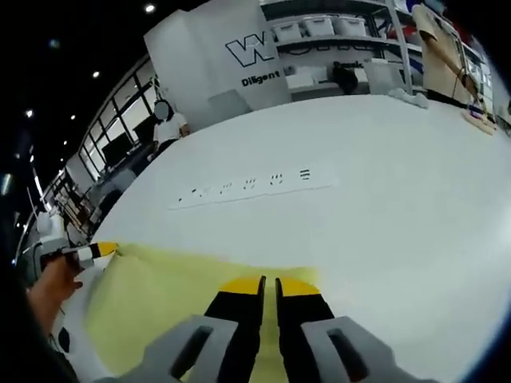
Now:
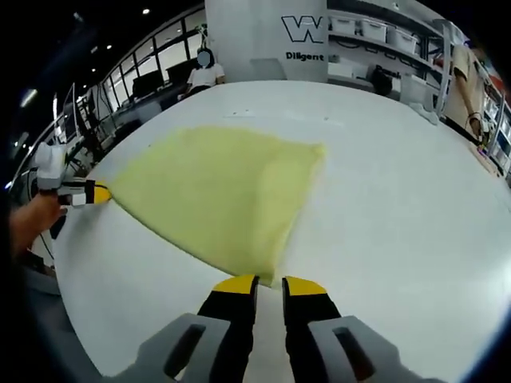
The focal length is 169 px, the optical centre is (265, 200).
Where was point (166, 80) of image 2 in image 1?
[136, 141]
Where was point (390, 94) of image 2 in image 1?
[358, 88]
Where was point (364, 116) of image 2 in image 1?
[357, 143]
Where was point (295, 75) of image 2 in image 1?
[258, 101]
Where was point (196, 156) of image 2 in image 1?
[144, 308]
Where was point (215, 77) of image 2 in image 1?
[179, 128]
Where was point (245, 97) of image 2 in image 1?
[197, 160]
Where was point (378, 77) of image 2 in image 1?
[339, 74]
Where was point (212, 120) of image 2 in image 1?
[158, 220]
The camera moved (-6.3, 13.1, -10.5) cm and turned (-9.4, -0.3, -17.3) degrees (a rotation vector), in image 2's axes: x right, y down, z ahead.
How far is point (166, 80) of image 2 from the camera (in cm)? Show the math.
In image 1: (136, 141)
Lens distortion: too large to triangulate
Estimated depth ~ 250.0 cm
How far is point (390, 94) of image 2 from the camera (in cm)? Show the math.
In image 1: (358, 88)
Lens distortion: too large to triangulate
Estimated depth ~ 117.2 cm
